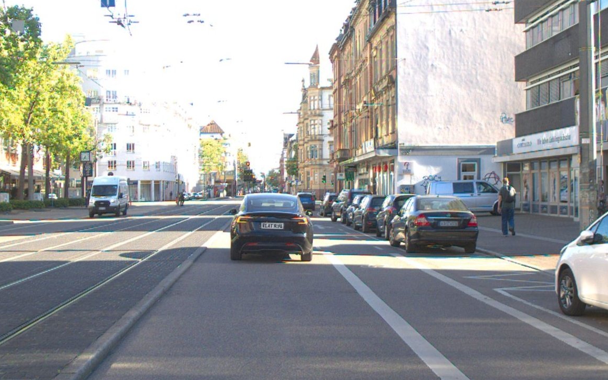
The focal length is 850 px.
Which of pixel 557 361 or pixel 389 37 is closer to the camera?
pixel 557 361

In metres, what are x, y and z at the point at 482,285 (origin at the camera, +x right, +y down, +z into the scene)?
(2.97, 1.52, 14.20)

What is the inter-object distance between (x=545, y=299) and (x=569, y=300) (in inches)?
51.1

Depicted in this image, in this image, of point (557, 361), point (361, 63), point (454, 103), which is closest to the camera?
point (557, 361)

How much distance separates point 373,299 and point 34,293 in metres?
4.73

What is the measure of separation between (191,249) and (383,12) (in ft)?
133

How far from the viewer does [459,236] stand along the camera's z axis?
848 inches

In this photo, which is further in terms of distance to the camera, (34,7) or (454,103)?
(454,103)

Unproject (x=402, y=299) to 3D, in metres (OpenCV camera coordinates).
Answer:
(1.40, 1.49, 12.14)

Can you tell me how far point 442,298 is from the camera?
1260 centimetres

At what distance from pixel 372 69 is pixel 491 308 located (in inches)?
2162

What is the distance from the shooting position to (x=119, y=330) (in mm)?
8595

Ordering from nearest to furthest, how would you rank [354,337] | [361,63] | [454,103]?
1. [354,337]
2. [454,103]
3. [361,63]

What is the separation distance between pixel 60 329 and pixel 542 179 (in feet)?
129

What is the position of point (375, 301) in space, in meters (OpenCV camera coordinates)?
(0.98, 1.46, 11.67)

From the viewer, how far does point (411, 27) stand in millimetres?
53133

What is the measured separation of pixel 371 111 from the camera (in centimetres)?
6536

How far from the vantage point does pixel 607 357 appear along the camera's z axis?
801 cm

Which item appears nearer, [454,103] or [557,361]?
[557,361]

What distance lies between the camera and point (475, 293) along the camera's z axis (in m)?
13.2

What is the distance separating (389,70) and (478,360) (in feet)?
164

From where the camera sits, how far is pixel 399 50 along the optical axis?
5312 centimetres

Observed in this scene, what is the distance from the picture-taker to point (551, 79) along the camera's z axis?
4189cm
